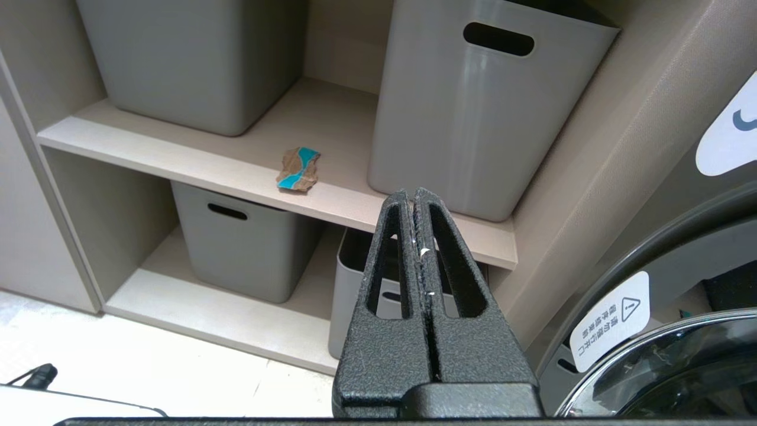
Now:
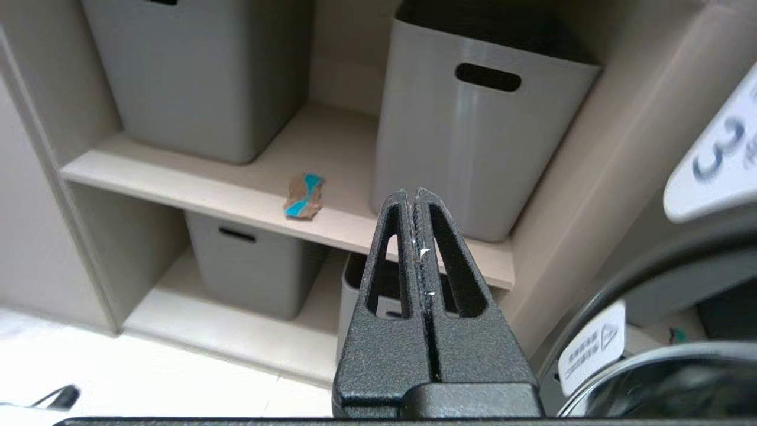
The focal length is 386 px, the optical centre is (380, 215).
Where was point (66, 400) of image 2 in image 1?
[42, 379]
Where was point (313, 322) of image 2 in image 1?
[306, 305]
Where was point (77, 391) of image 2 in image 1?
[53, 371]
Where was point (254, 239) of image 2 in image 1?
[245, 216]
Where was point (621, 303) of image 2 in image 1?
[643, 273]
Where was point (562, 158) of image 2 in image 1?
[572, 130]
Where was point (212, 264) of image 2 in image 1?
[200, 243]
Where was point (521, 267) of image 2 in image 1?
[525, 247]
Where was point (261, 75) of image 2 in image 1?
[254, 40]
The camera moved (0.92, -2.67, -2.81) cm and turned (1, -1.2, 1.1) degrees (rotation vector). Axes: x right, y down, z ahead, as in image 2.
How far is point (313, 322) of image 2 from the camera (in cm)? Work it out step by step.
Same point in image 1: (306, 305)
Lens distortion: small
Corrected for the turn = (306, 305) rotated by (-1, 1.2, -1.1) degrees = (316, 313)
Parallax in y = 313 − 322 = -9 px, too small to triangulate
Estimated depth ≈ 94.3 cm
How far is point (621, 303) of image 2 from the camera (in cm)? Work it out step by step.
Same point in image 1: (643, 273)
Lens distortion: small
Corrected for the turn = (643, 273) rotated by (-1, 1.2, -1.1) degrees = (657, 276)
Parallax in x = 657 − 621 = 36 px
Pixels from centre = 657 − 380 = 277 px
Depth = (focal length × move right − pixels from centre × move ahead) ÷ parallax = (386 × 0.92 − 277 × (-2.81)) ÷ 36 = (355.12 − (-778.37)) ÷ 36 = 1133.49 ÷ 36 = 31.5 cm
